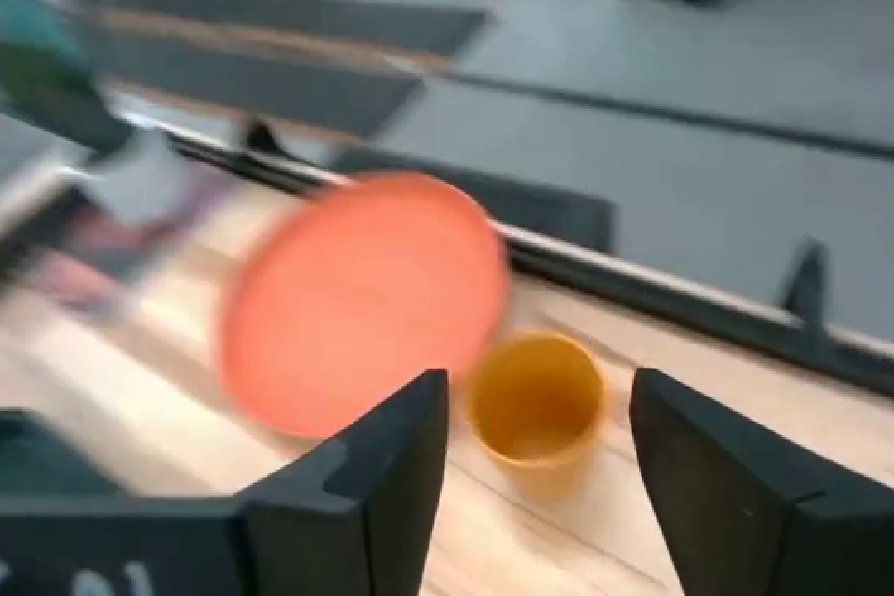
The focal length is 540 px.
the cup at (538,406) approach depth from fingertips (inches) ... 8.6
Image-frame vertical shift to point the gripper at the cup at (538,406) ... down
